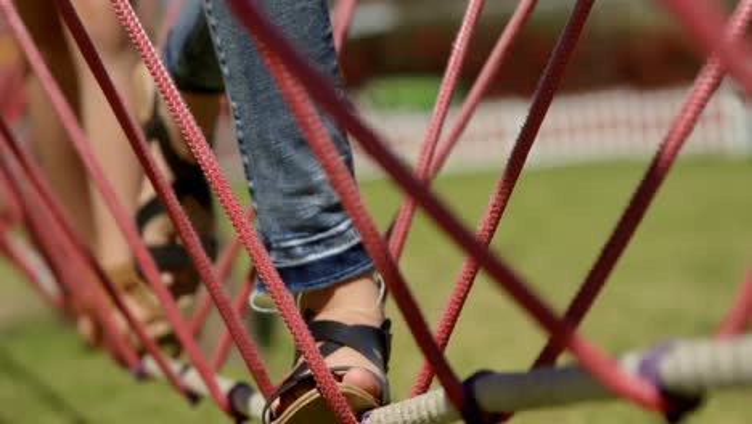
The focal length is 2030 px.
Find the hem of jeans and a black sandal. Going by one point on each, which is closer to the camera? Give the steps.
Hem of jeans: at (320, 281), depth ≈ 207.0 cm
Black sandal: at (188, 201), depth ≈ 258.2 cm
Comparison: 207.0 < 258.2
Closer: hem of jeans
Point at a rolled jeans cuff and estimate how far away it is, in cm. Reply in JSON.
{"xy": [320, 262], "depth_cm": 206.1}
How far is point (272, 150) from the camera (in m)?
2.03
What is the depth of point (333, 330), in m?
2.07
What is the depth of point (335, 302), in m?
2.09
